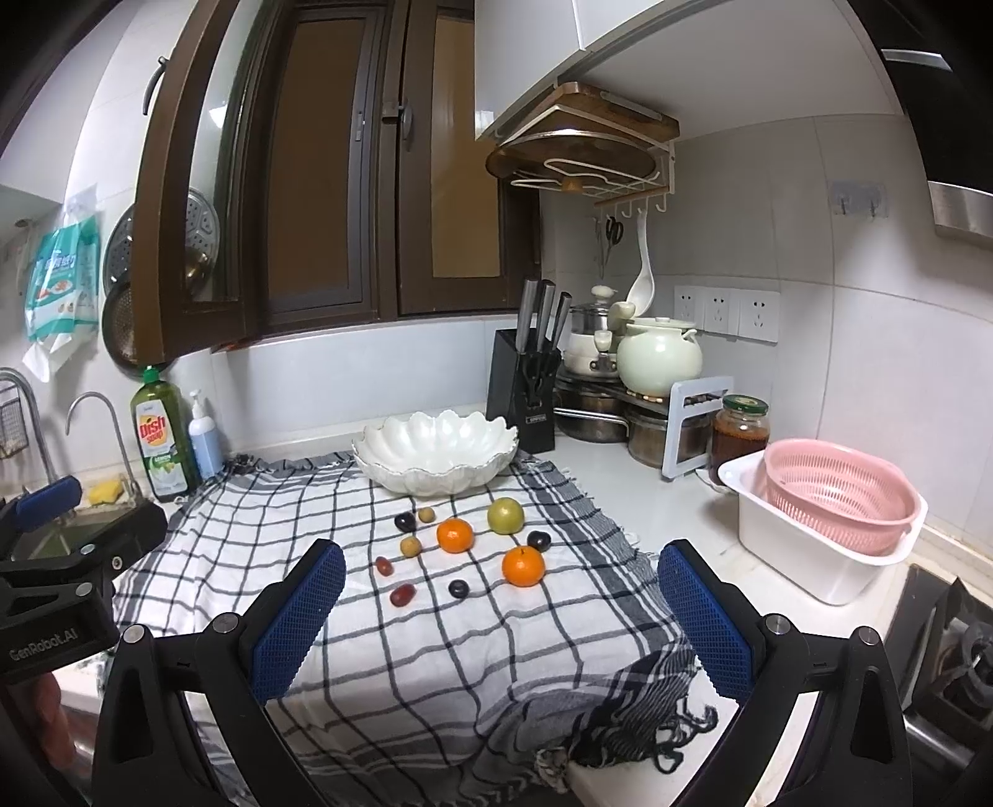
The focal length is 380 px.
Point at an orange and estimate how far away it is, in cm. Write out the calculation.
Location: (522, 564)
Endpoints: (502, 566), (544, 566)
Size in pixels = 544 − 502 = 42 px
Real size ≈ 4.4 cm
Depth = focal length × real size / size in pixels = 380 × 4.4 / 42 = 39.8 cm
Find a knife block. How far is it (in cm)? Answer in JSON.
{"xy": [522, 379], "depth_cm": 68.0}
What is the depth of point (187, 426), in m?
0.561
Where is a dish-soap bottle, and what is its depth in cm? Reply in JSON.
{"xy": [205, 435], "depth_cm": 56.3}
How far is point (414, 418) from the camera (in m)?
0.756
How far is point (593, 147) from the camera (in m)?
0.487
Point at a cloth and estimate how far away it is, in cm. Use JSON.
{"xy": [435, 699], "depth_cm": 27.6}
